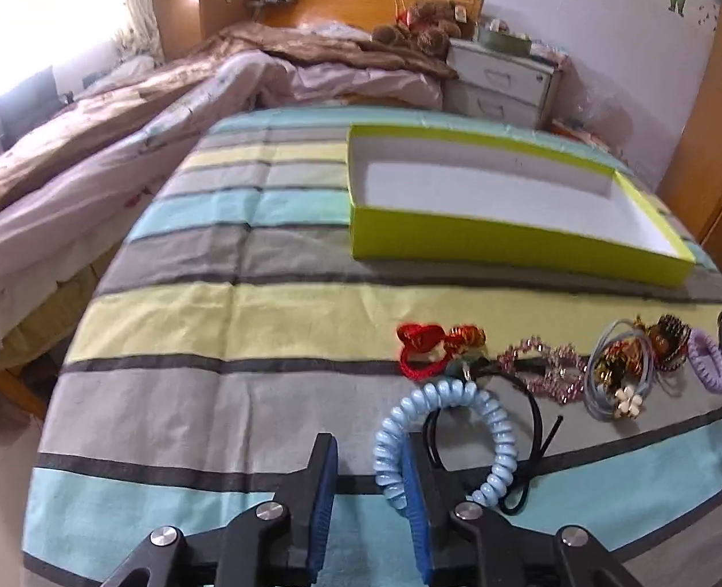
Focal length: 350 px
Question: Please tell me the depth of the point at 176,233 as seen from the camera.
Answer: roughly 21 cm

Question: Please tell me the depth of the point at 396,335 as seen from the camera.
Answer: roughly 16 cm

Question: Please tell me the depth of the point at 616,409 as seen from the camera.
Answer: roughly 13 cm

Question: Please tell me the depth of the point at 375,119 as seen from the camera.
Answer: roughly 38 cm

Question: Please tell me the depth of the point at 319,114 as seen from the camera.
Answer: roughly 38 cm

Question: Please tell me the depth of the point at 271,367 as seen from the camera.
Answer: roughly 15 cm

